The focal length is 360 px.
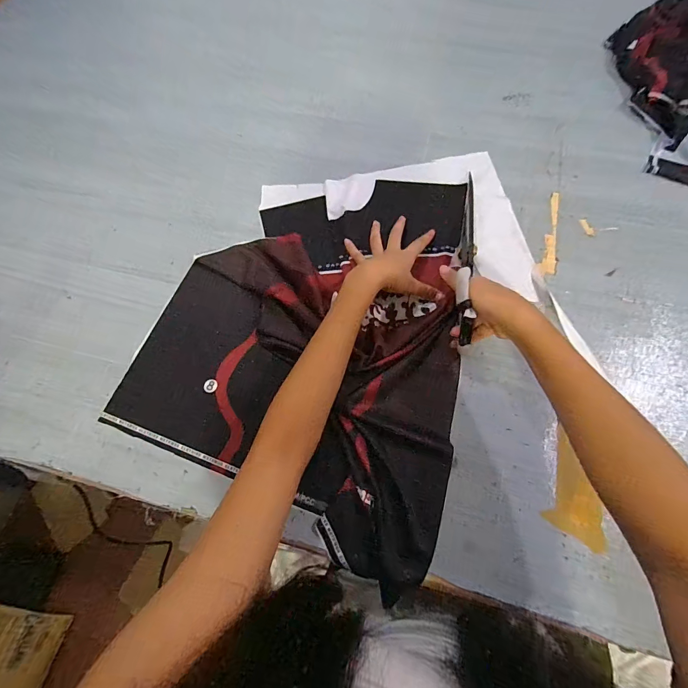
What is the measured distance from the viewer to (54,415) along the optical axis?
45.6cm

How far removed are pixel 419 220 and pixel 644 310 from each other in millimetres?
321

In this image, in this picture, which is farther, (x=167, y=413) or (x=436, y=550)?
(x=167, y=413)

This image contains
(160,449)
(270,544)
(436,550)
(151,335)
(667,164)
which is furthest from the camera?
(667,164)

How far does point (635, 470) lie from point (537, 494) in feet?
0.461

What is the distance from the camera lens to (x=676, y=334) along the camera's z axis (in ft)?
1.510

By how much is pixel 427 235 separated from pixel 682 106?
49.2 centimetres

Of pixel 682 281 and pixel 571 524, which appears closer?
pixel 571 524

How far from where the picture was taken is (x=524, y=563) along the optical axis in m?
0.373

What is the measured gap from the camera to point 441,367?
1.475ft

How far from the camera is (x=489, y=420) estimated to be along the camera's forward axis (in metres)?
0.428

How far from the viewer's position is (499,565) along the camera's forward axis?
374mm

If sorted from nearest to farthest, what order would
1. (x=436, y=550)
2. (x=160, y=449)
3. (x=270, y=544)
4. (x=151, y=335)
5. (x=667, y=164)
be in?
(x=270, y=544)
(x=436, y=550)
(x=160, y=449)
(x=151, y=335)
(x=667, y=164)

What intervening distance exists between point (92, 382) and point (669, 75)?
39.33 inches

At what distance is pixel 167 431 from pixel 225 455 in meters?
0.078

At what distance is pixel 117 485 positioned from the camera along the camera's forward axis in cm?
41.9

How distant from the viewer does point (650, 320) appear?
0.467 m

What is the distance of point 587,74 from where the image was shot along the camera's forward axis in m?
0.634

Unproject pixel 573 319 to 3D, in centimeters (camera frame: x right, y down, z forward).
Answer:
(30.0, -3.2, 47.1)

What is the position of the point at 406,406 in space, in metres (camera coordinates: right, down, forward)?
(0.073, 0.074, 0.428)

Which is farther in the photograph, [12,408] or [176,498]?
[12,408]

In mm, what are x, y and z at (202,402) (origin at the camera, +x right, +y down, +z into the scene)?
(-175, 73, 448)

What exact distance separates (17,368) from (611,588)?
0.739 meters
